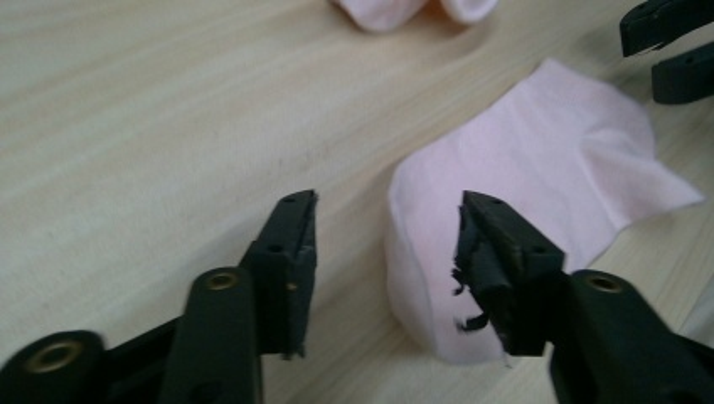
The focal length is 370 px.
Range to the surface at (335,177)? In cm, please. The surface at (335,177) sits about 14 cm away.
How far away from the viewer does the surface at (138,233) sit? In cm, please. It's 12 cm away.
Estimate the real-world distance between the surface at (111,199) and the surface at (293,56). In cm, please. They're about 9 cm apart.
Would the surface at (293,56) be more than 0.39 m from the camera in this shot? no
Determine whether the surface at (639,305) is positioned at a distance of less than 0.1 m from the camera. yes
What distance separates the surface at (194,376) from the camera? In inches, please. That's 2 in.
